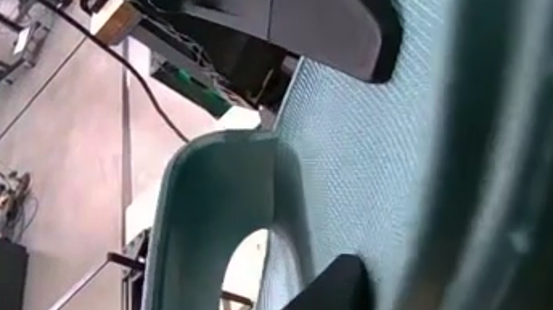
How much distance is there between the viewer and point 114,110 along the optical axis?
4020 mm

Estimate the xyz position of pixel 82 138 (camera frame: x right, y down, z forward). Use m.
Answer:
(-1.411, -0.108, 4.205)

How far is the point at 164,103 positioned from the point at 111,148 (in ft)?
1.699

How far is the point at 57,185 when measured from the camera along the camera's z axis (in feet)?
13.574

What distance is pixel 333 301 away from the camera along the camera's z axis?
80 millimetres

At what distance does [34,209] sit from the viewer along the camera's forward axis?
4253mm

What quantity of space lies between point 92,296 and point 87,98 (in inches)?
80.67

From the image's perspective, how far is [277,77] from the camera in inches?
24.43

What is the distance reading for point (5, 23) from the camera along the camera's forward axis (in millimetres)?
6251

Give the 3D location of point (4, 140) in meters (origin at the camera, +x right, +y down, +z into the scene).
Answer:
(-2.603, -0.122, 5.614)

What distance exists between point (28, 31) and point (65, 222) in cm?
338.2

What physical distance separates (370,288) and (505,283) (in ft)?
0.137

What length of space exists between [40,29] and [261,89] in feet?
21.061

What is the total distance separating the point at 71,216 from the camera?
3.683m

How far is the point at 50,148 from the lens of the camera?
15.152ft

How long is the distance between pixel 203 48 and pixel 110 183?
9.926 feet

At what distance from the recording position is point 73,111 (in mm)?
4629

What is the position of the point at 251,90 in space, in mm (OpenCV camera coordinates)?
(-25, -73, 618)
